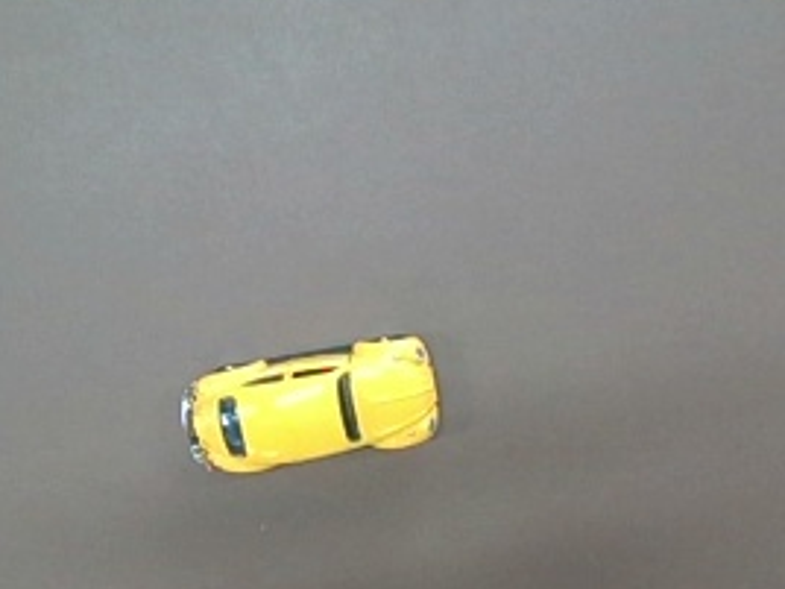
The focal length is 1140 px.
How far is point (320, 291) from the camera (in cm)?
49.4
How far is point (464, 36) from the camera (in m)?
0.474
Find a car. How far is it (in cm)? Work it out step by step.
Position in the image: (270, 411)
Edge pixels: (186, 425), (435, 386)
Span in the image = sqrt((435 - 186)**2 + (425 - 386)**2) = 252 px
Actual span ~ 10.6 cm
Depth = focal length * actual span / span in the image = 1140 * 10.6 / 252 = 48.0 cm
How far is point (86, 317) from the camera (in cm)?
49.2
